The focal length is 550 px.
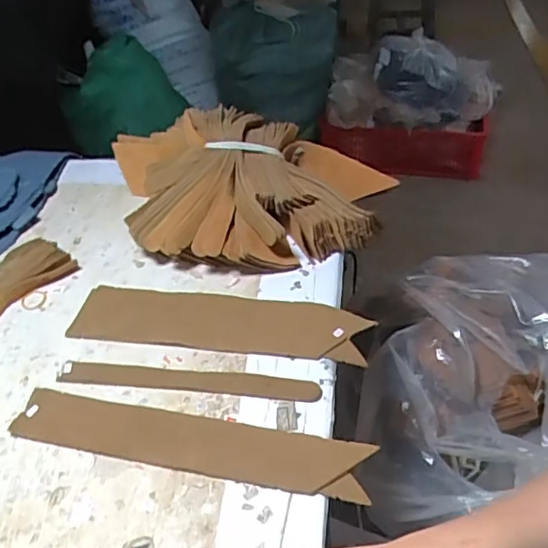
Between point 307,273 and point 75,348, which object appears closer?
point 75,348

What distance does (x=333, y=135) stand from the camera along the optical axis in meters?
2.021

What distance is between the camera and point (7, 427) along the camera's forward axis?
39.0cm

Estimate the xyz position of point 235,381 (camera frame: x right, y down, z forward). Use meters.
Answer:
(-0.028, 0.078, 0.403)

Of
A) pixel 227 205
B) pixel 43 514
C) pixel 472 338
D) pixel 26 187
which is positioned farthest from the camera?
pixel 472 338

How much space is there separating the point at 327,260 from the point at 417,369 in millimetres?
235

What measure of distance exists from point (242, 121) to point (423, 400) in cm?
34.5

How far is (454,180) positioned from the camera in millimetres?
2076

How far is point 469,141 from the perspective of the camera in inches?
76.80

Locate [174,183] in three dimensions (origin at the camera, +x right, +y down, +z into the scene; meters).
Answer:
(-0.090, -0.082, 0.503)

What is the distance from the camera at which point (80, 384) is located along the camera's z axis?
1.356ft

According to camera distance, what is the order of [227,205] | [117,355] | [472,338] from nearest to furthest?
[117,355] → [227,205] → [472,338]

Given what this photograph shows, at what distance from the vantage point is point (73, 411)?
393mm

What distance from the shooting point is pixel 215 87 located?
2.259m

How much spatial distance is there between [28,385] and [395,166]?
5.901ft

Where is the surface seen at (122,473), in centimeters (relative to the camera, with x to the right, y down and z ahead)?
(-9.9, 13.0, 36.1)

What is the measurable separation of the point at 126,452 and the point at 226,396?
0.251 feet

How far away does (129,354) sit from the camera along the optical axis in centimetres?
42.7

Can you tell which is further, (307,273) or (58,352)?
(307,273)

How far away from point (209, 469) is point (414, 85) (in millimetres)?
1735

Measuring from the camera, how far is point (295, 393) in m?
0.394

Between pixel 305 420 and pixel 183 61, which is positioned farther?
pixel 183 61

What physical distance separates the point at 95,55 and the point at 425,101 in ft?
3.623
